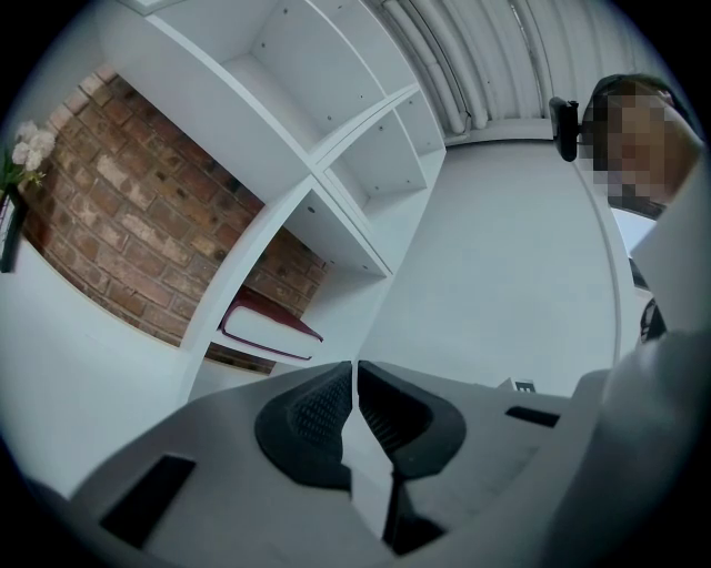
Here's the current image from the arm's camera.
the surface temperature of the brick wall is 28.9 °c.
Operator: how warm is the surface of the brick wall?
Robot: 28.9 °c
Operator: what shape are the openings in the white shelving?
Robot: they're rectangular, though the lens makes them look a bit warped.
Operator: Of the book located at column 268, row 323 and the point at column 320, row 358, which one is farther from the camera? Answer in JSON.
Robot: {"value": "point at column 320, row 358"}
Operator: Please tell me the depth of the point at column 240, row 256 as seen from the camera. Answer in m. Answer in JSON.
Robot: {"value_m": 0.197}
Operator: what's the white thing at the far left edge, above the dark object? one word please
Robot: flowers
Operator: What's the depth of the point at column 230, row 311 in this frame in m? Answer in JSON.
Robot: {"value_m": 0.173}
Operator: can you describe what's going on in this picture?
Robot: a fisheye view from a gripper with black fingertips facing a white shelving unit with a brick backdrop, with some flowers at the left and a person with a blurred face at the upper right.
